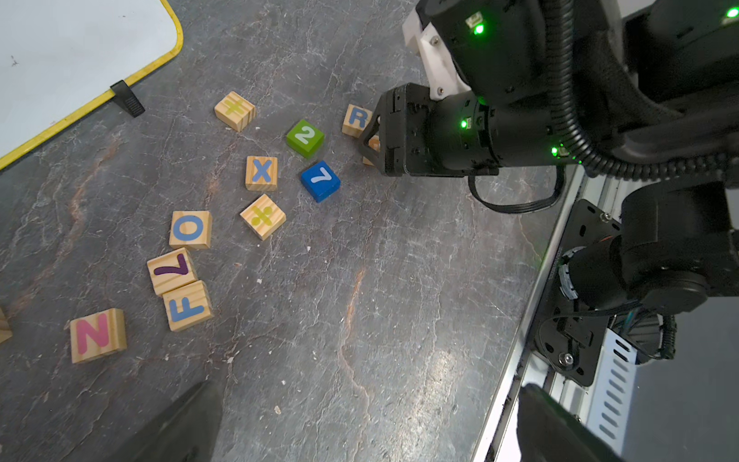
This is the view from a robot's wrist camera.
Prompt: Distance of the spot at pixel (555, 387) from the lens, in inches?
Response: 12.1 in

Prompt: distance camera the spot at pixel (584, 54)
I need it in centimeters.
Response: 13.2 cm

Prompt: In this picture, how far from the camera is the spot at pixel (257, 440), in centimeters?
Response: 24.0 cm

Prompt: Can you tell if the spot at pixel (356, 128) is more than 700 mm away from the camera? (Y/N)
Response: N

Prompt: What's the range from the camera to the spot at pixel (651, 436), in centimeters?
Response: 30.9 cm

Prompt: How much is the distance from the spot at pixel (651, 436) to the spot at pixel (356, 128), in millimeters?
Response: 422 mm

